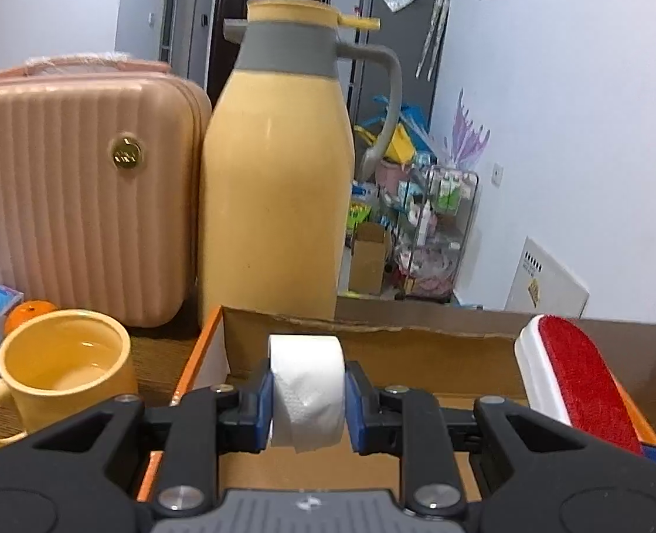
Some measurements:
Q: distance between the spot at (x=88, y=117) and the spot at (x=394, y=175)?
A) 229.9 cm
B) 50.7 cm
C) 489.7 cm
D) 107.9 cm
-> A)
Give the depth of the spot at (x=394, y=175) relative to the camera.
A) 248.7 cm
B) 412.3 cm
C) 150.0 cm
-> A)
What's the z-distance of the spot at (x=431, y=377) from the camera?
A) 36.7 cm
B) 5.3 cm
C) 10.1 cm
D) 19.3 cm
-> A)
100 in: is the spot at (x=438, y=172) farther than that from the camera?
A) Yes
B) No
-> B)
